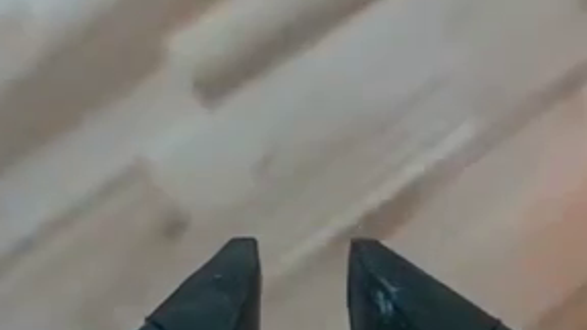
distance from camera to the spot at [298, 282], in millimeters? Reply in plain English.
The spot at [298, 282] sits 334 millimeters from the camera.
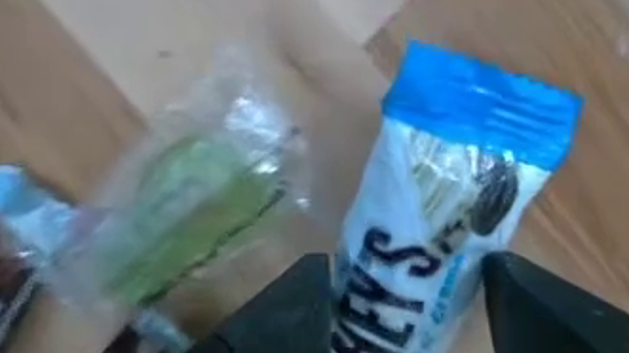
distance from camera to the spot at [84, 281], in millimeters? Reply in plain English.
The spot at [84, 281] sits 139 millimeters from the camera.
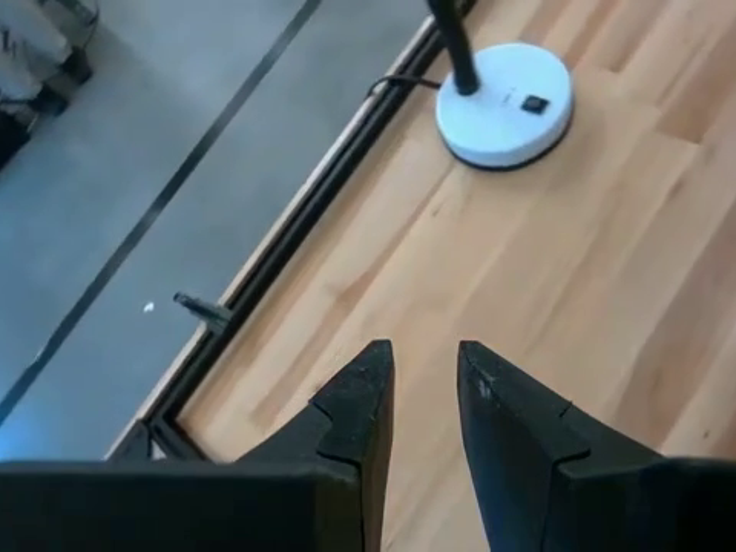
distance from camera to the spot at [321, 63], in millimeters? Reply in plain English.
The spot at [321, 63] sits 1896 millimeters from the camera.
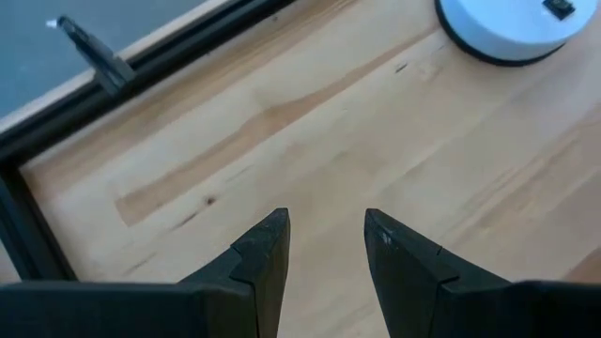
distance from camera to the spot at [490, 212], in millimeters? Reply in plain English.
The spot at [490, 212] sits 245 millimeters from the camera.
